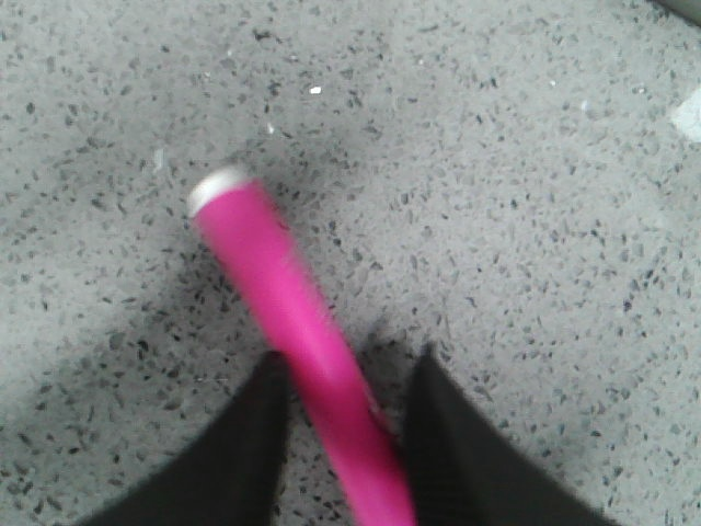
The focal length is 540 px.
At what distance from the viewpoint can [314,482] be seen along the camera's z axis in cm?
12.5

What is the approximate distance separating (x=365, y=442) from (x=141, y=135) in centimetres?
8.8

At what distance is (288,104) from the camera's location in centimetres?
13.9

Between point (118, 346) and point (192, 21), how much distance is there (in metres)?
0.083

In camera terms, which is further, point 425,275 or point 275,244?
point 425,275

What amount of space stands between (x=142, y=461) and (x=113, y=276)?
42mm

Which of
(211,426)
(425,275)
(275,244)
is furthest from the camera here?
(425,275)

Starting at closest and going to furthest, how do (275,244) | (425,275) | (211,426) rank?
(211,426) < (275,244) < (425,275)

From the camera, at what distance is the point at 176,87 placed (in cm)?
13.6

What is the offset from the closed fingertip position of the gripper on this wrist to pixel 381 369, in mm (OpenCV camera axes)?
(8, -2, 15)

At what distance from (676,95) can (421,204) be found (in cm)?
8.2

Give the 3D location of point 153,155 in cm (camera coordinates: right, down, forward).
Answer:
(-4.8, -2.1, 13.2)

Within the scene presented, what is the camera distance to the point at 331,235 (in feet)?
0.442

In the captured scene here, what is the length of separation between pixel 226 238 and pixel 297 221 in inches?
0.93

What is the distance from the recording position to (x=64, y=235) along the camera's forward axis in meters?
0.126

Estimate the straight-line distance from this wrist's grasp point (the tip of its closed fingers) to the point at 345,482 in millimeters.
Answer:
17

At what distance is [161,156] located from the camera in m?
0.132

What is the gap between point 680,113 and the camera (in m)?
0.154

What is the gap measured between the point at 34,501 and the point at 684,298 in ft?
0.537

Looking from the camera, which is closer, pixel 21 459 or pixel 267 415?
pixel 267 415

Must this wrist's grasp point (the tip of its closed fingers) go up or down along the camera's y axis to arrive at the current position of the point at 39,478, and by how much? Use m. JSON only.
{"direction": "down", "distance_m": 0.018}

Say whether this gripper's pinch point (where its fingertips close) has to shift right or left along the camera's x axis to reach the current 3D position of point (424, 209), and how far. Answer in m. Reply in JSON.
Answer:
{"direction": "right", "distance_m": 0.019}

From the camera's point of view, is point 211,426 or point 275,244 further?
point 275,244

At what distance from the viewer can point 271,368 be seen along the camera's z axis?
103 mm

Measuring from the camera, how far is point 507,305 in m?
0.138

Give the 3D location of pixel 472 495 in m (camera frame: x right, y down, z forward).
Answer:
(0.015, 0.031, 0.067)

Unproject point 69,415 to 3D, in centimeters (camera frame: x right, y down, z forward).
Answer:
(-6.2, 3.8, 12.0)
